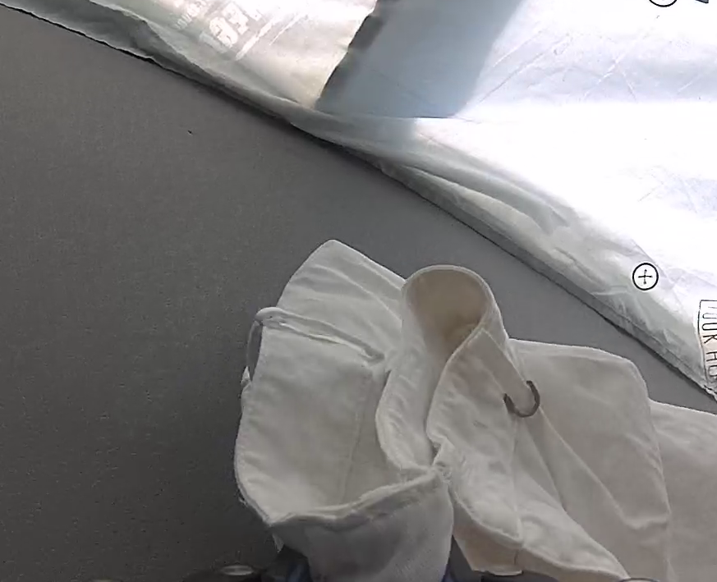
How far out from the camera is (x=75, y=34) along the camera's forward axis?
450 millimetres

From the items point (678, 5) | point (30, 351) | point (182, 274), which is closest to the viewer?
point (30, 351)

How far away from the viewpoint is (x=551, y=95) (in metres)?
0.45

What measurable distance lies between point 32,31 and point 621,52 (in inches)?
18.21

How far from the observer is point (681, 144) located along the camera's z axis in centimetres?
45.7

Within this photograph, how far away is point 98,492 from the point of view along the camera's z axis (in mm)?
216

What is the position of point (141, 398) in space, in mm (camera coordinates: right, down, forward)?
(-96, 45, 256)

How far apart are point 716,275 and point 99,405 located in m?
0.55

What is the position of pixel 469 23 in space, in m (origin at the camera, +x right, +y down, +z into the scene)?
(0.081, -0.206, 0.430)

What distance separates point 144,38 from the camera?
0.46m

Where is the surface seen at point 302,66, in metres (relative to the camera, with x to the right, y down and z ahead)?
(-0.045, -0.185, 0.477)

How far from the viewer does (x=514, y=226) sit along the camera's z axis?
1.712ft

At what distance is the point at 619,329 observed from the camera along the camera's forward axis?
55.2cm

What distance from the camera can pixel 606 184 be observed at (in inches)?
19.92

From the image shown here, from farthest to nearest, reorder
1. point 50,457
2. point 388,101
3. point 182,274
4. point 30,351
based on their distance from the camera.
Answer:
point 388,101
point 182,274
point 30,351
point 50,457

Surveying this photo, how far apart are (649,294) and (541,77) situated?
0.25 metres

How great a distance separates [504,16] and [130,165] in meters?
0.28

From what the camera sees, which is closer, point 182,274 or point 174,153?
point 182,274

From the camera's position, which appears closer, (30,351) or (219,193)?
(30,351)

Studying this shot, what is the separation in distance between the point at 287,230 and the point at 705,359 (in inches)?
18.07

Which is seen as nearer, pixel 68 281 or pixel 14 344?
pixel 14 344

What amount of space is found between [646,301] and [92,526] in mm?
529

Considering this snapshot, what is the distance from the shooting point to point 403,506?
0.11 metres
